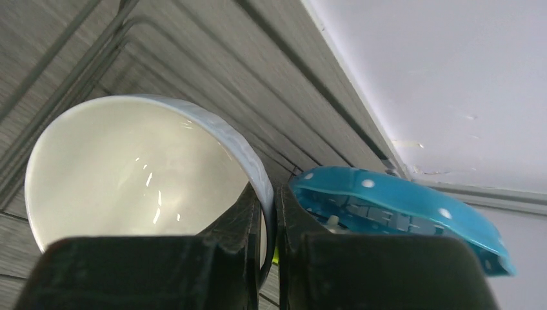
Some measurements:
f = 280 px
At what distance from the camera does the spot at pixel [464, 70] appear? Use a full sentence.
Along the camera's viewing axis, the spot at pixel [464, 70] is 0.334m out.
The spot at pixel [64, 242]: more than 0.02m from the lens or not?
Yes
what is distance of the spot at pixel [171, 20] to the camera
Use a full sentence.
The depth of the spot at pixel [171, 20] is 0.231m.
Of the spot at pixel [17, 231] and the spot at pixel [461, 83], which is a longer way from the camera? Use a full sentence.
Looking at the spot at pixel [17, 231] and the spot at pixel [461, 83], the one further back is the spot at pixel [461, 83].
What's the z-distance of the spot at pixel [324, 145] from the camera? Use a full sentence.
Measured from the camera, the spot at pixel [324, 145] is 0.367m away.
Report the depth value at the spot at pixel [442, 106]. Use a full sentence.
The camera is separated from the spot at pixel [442, 106] by 0.392m.
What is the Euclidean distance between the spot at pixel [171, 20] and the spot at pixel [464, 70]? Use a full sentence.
The spot at pixel [464, 70] lies at a distance from the spot at pixel [171, 20] of about 0.332m.
